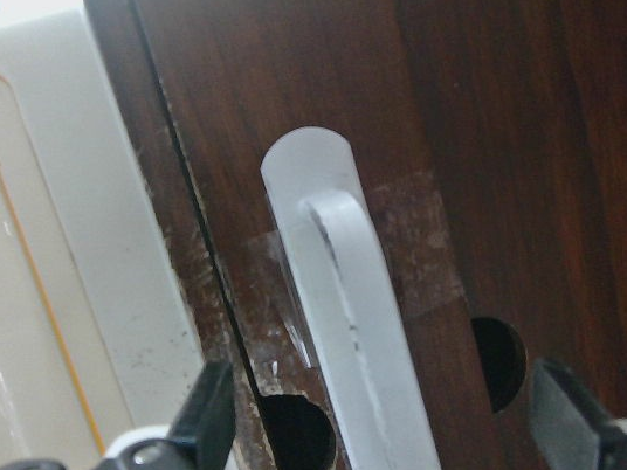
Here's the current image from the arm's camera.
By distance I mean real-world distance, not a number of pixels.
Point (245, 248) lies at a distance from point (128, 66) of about 65mm.
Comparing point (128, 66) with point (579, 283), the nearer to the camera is point (128, 66).
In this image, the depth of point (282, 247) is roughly 176mm.
